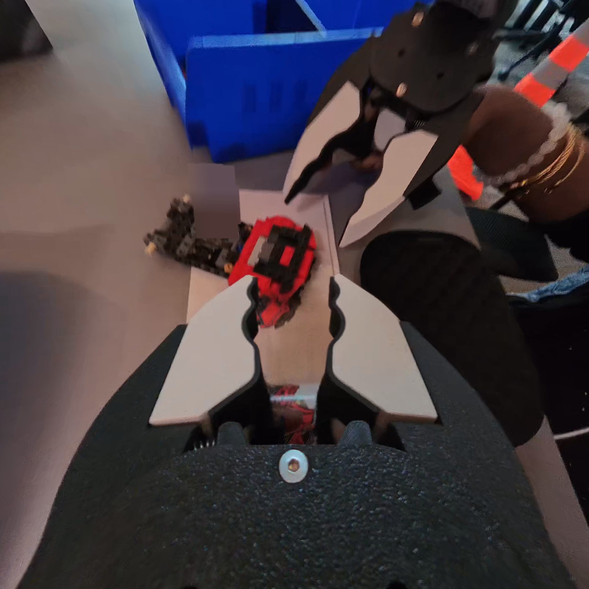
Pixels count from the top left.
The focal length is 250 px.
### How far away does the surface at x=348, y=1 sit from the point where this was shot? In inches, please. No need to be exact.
13 inches

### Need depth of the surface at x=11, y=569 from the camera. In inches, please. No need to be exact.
5 inches

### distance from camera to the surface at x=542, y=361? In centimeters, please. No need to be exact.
22 centimeters

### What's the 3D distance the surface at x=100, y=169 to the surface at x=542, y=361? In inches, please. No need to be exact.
17 inches

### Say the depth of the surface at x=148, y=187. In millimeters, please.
232 millimeters

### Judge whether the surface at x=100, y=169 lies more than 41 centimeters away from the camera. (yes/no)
no

